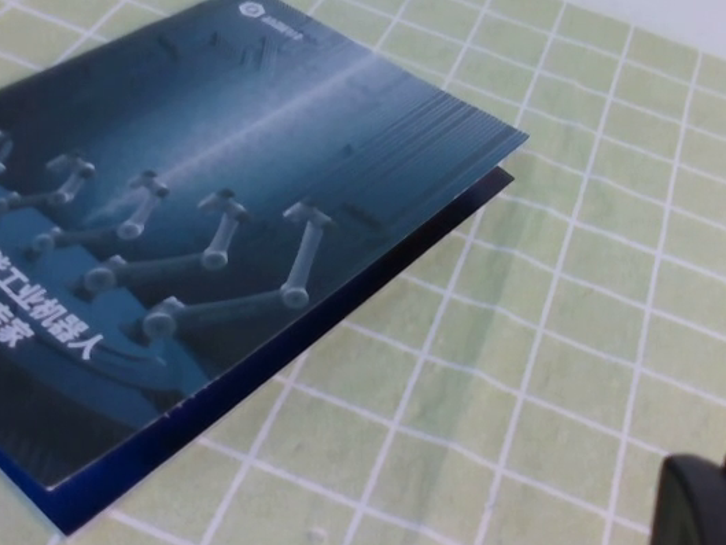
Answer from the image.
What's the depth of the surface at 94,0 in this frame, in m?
0.493 m
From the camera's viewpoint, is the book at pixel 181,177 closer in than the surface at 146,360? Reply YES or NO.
NO
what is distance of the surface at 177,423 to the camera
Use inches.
13.3 in
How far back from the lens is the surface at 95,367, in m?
0.324 m
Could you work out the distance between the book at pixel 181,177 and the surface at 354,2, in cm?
21.2 cm
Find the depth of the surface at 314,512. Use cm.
32.3 cm
